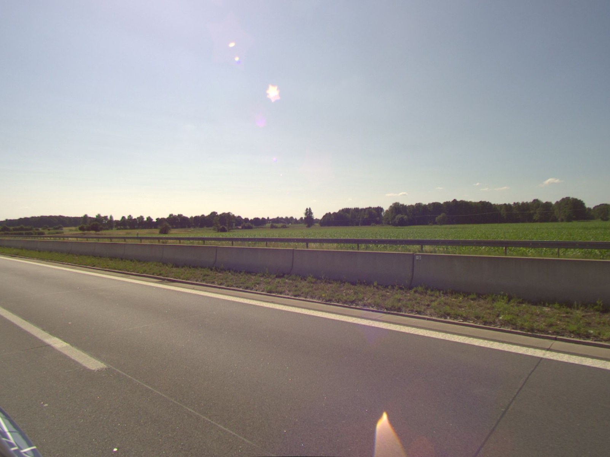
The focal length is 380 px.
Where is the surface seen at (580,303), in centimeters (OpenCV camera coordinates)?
(439, 116, 615)

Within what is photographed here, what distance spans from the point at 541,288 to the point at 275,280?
19.9 feet

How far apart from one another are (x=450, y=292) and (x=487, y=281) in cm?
70

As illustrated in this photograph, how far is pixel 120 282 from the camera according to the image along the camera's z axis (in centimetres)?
1143

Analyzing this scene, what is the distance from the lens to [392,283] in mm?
8356

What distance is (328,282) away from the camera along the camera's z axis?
9.33 metres

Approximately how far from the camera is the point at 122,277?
43.3 feet

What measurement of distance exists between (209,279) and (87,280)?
4056 mm

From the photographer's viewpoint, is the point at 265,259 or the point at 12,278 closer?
the point at 265,259

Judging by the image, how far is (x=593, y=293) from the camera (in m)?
6.14

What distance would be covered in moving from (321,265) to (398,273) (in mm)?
2149

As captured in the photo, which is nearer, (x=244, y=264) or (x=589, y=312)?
(x=589, y=312)

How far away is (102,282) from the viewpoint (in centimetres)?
1161

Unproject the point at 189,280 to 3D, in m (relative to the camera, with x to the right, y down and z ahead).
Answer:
(-3.49, 1.54, 11.46)

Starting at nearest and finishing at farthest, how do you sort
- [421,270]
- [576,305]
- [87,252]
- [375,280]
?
[576,305] → [421,270] → [375,280] → [87,252]

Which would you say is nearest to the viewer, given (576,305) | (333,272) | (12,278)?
(576,305)

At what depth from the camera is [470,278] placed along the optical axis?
7401mm

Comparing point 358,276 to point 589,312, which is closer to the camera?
point 589,312

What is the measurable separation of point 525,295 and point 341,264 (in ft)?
13.2

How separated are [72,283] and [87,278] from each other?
1589 mm

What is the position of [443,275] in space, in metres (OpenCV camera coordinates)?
(2.79, 0.93, 7.74)

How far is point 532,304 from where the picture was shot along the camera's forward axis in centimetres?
644

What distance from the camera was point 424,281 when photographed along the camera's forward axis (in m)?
7.91
